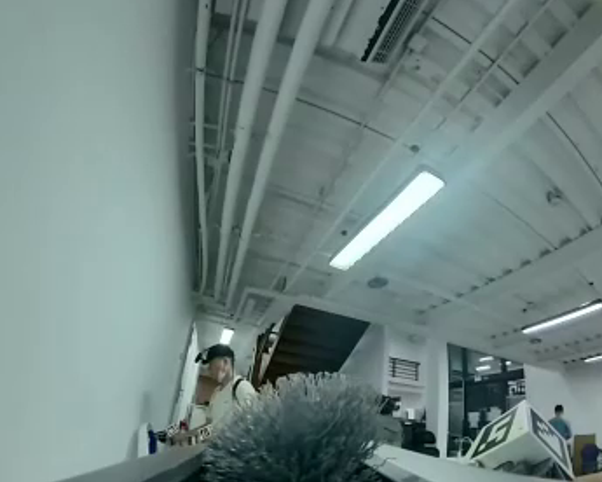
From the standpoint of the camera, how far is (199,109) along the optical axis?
1.22m

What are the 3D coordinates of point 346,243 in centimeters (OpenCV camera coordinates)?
(34.7, 1.4, 205.4)

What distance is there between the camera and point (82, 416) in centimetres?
62.6

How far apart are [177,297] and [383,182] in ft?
6.35

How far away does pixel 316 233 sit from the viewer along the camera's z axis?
2.50m

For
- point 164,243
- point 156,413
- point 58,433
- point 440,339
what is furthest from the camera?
point 440,339

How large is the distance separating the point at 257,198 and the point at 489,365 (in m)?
4.92

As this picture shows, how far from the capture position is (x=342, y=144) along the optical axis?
1763 millimetres

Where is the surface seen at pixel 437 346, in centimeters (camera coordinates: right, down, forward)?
(206.5, 146.7, 350.1)

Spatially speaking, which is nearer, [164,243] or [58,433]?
[58,433]

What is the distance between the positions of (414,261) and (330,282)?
98.5 centimetres

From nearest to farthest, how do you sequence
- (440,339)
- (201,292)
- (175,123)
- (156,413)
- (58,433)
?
(58,433)
(175,123)
(156,413)
(201,292)
(440,339)

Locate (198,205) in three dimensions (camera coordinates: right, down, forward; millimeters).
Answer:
(-834, -319, 2132)

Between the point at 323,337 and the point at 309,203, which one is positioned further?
the point at 323,337

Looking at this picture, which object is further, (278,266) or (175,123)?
(278,266)

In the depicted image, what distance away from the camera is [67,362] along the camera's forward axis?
56.3 cm

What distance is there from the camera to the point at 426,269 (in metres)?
2.76

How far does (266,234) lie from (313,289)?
1.10 metres

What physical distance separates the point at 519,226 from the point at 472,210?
518 millimetres

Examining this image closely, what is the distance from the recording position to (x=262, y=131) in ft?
5.57

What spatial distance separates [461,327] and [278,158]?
3702mm

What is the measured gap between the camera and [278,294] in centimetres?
307.4

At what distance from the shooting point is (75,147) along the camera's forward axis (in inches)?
21.18
